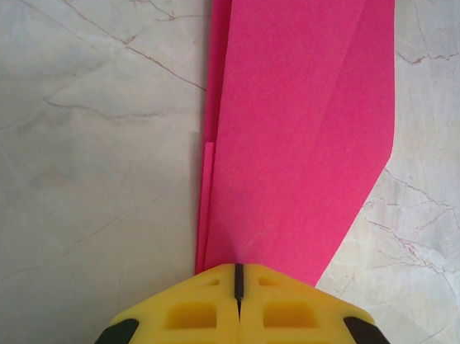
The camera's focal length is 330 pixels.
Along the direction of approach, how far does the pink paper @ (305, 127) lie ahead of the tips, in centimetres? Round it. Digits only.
3
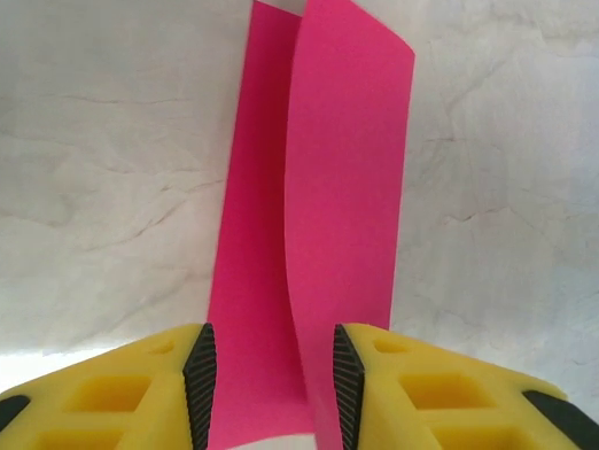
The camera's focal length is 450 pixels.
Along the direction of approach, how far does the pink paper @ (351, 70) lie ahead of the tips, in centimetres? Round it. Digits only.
14
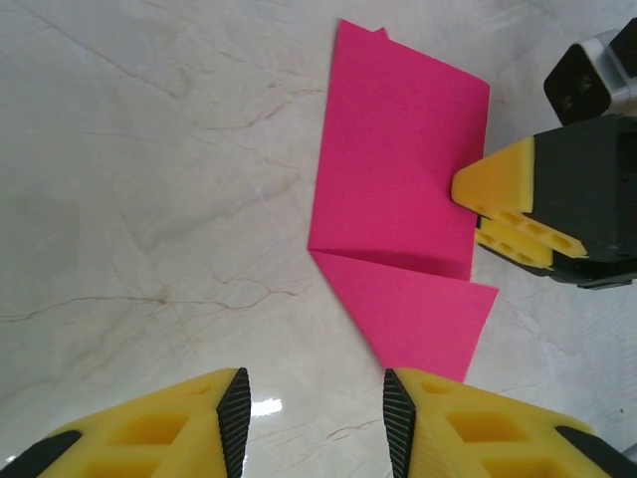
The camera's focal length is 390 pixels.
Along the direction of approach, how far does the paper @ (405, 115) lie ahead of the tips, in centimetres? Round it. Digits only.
13
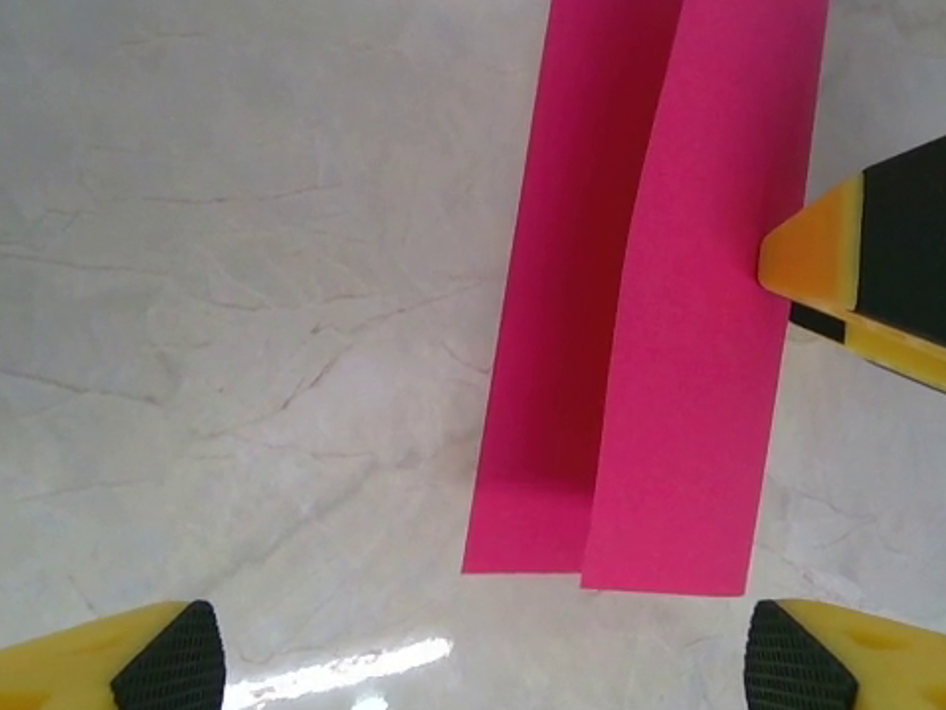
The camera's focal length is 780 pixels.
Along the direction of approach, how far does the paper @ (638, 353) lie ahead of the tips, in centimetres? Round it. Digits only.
11
